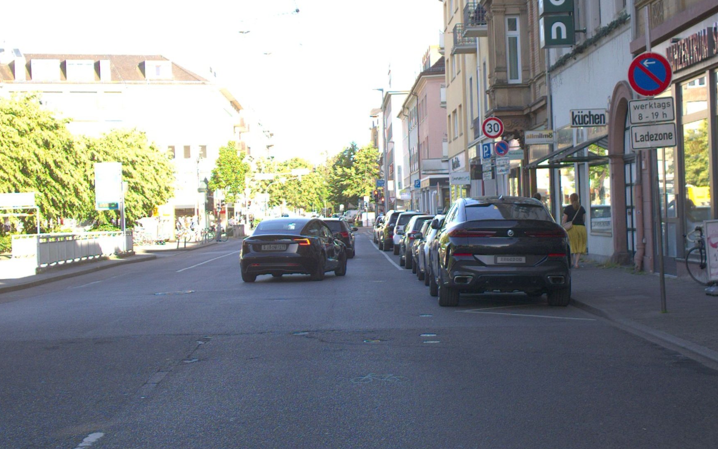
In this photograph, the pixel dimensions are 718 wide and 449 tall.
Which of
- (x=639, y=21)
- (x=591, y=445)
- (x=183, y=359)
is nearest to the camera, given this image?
(x=591, y=445)

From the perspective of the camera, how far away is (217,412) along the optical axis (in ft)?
35.0

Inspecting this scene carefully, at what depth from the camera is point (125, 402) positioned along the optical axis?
11.4 metres

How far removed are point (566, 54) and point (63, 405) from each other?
30341mm

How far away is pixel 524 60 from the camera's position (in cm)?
4537

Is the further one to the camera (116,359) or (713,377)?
(116,359)

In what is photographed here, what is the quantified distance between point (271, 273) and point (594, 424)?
21381 millimetres

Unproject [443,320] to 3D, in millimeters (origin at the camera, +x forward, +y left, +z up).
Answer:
(19378, -1156, -1300)

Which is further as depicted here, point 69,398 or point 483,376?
point 483,376

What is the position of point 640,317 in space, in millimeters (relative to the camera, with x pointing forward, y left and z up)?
(18791, -3734, -1227)

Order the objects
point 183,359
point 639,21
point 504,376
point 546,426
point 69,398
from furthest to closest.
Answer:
point 639,21 → point 183,359 → point 504,376 → point 69,398 → point 546,426

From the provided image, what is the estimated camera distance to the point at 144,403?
11318 mm

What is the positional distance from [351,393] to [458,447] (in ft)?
8.44

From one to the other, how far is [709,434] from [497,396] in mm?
2252

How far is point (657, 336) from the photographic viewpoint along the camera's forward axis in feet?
54.5

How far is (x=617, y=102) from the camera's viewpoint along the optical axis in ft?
107

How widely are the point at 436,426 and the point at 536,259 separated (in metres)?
10.8

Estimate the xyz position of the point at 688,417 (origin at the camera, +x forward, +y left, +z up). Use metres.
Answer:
(10.13, -2.35, -1.37)

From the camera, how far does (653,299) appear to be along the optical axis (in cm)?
2178

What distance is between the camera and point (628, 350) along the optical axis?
14.9m

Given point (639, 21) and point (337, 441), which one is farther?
point (639, 21)

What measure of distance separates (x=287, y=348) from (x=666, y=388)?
5291mm

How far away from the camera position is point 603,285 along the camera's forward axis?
26.5 m
